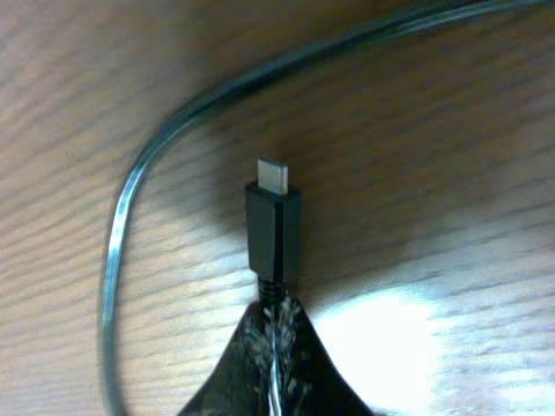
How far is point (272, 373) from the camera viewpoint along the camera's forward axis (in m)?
0.064

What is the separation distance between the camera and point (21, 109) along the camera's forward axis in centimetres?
8.9

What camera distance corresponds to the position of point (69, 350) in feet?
0.436

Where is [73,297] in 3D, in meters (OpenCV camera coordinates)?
(-0.066, 0.029, 0.118)

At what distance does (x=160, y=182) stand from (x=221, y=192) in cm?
1.6

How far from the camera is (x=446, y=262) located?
0.275ft

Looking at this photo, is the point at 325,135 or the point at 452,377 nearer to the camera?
the point at 325,135

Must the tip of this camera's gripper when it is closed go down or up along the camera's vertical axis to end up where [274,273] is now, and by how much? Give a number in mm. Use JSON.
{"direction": "up", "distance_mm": 20}

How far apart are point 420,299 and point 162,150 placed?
0.070m

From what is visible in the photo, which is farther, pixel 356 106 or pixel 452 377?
pixel 452 377

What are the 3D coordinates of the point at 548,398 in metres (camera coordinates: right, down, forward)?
(0.068, 0.048, 0.095)

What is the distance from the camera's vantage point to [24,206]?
104 mm

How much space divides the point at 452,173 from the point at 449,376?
57 millimetres

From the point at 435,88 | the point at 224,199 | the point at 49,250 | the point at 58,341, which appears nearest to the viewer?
the point at 435,88

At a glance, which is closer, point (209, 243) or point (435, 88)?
point (435, 88)

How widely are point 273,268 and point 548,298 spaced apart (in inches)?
2.36

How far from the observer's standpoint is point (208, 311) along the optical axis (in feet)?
0.352

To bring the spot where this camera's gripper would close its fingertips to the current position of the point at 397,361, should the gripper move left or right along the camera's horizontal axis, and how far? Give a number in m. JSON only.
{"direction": "right", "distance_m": 0.035}

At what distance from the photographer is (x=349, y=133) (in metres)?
0.075

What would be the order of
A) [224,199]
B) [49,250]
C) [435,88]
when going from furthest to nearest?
[49,250] → [224,199] → [435,88]

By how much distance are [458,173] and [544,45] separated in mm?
25

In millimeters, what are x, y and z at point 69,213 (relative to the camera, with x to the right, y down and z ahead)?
(-57, 1, 101)

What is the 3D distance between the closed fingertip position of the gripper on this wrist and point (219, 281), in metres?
0.020

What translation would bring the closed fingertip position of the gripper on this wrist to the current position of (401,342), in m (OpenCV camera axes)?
(0.035, 0.000, 0.002)

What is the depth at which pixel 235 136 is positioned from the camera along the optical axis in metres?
0.080

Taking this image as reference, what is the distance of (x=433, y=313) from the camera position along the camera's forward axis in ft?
0.298

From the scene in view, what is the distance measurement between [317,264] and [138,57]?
6.1 cm
